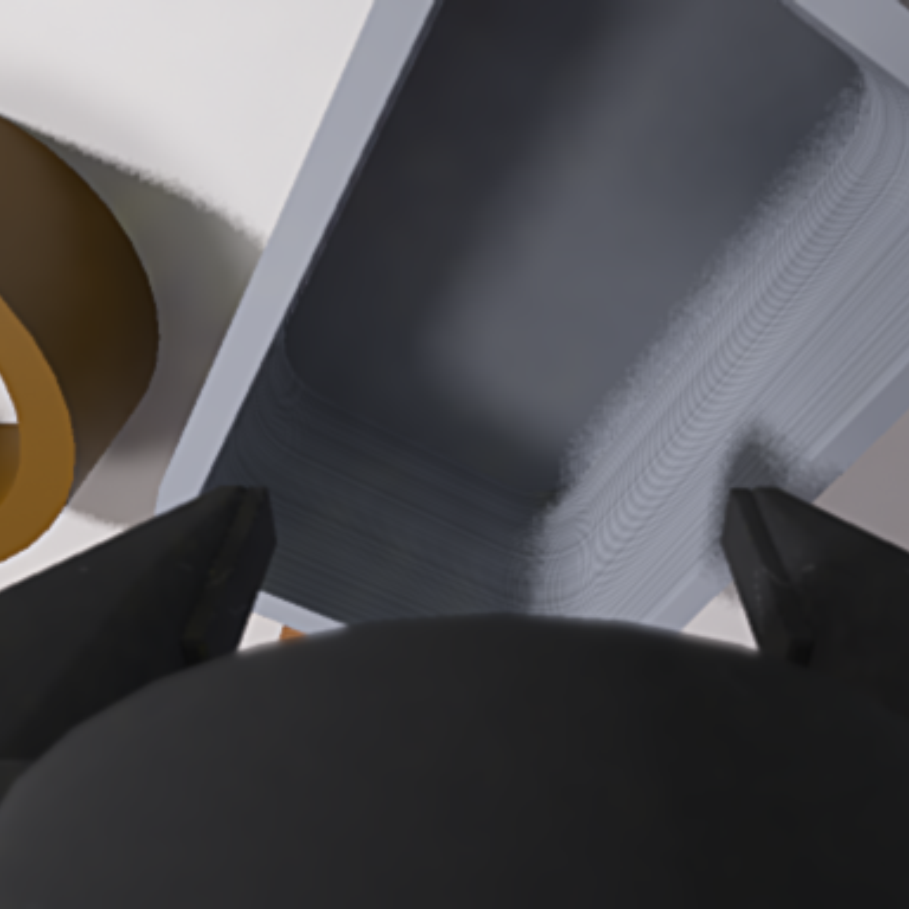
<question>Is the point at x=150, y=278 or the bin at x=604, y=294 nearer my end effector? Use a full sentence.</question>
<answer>Comparing distances from the fingertips to the point at x=150, y=278 and to the bin, the shorter one belongs to the bin.</answer>
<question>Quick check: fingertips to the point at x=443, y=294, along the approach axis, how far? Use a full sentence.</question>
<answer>Along where the gripper points, the separation between its tips and the point at x=443, y=294 is 4.3 in.</answer>
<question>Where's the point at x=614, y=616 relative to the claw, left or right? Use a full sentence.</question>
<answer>For alignment with the point at x=614, y=616, the direction of travel is right.</answer>
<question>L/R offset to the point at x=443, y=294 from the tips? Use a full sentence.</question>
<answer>Compared with the fingertips, the point at x=443, y=294 sits off to the side by 0.5 in to the left.</answer>
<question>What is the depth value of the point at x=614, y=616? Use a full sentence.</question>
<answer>From the lens, the point at x=614, y=616 is about 7.1 in away.</answer>
